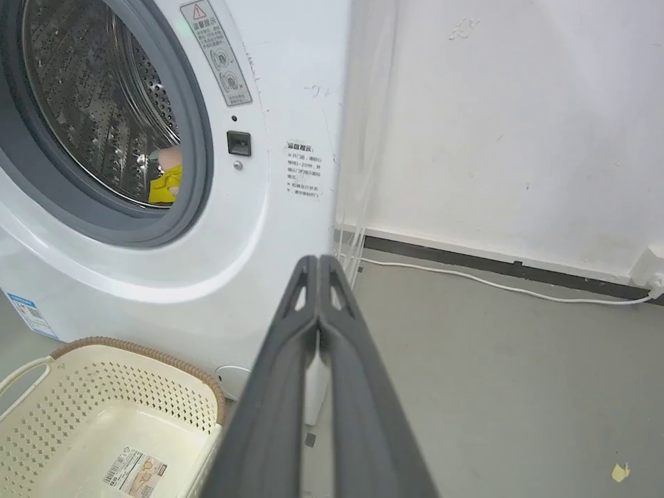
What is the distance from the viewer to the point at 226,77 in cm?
27.7

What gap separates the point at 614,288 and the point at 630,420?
34.0cm

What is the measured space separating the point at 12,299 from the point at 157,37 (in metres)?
0.62

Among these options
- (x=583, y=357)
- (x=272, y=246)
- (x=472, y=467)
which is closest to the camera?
(x=272, y=246)

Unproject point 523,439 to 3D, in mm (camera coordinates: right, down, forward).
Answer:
(328, 328, 597)

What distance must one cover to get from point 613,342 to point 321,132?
2.814ft

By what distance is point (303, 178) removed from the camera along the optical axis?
29.2 cm

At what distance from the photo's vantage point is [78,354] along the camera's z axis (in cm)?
50.0

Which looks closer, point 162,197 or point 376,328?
point 162,197

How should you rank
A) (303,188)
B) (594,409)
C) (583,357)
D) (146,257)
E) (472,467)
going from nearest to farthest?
1. (303,188)
2. (146,257)
3. (472,467)
4. (594,409)
5. (583,357)

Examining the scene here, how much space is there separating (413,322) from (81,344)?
0.64 metres

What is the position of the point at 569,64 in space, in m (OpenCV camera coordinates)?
(0.439, -0.341, 0.636)

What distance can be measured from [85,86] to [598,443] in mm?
1036

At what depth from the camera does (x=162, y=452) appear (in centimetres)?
52.2

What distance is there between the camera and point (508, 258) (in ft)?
2.87

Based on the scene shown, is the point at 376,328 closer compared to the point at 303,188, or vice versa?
the point at 303,188

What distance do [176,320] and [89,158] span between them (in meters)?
0.30

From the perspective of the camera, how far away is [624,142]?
2.260 ft

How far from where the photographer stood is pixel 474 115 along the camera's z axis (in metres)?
0.72

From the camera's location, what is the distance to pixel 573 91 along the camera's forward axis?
66.0 centimetres

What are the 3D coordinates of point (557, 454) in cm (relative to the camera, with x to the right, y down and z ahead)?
(37.7, 34.5, 58.0)

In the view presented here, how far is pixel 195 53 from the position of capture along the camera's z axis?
271mm

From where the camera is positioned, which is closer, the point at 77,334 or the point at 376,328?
the point at 77,334
